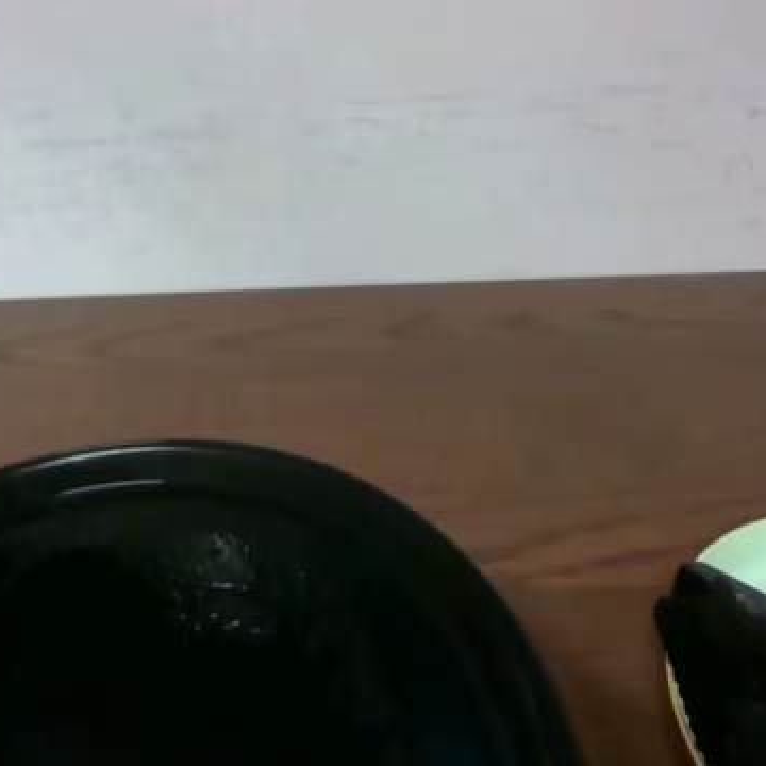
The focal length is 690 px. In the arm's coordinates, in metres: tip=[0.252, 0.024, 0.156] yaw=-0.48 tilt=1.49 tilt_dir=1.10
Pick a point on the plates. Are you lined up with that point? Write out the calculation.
Plates: at (322, 692)
Spot straight below the gripper: below the image
Offset right in the image ≈ -0.008 m
Offset up in the image ≈ 0.119 m
Image right, in the arm's axes = (cos(yaw), sin(yaw)) = (cos(-0.48), sin(-0.48)) = (0.887, -0.462)
Image up, in the arm's axes = (-sin(yaw), cos(yaw)) = (0.462, 0.887)
Move = offset right · image right + offset up · image up = -0.008 · (0.887, -0.462) + 0.119 · (0.462, 0.887) = (0.048, 0.109) m
Goal = tip + move = (0.252, 0.024) + (0.048, 0.109) = (0.300, 0.133) m
Distance to move = √(0.048² + 0.109²) = 0.119 m
Lined up (within 0.02 m)? 0.119 ≥ 0.02, so no
